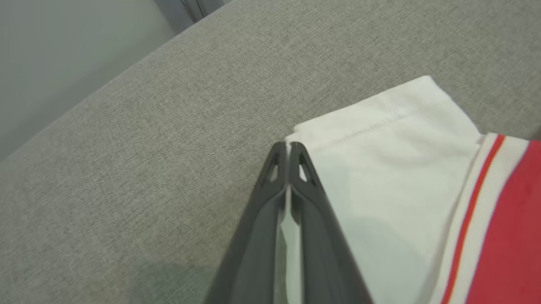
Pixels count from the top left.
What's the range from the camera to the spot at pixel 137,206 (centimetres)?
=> Estimated at 14.1 centimetres.
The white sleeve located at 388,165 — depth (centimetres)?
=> The depth is 13.4 centimetres.
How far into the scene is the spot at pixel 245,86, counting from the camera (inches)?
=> It's 6.2 inches away.
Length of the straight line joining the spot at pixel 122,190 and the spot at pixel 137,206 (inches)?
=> My estimate is 0.6 inches.
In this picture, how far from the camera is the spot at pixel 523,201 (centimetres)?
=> Estimated at 11.8 centimetres.
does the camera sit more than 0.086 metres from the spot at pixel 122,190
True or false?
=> true
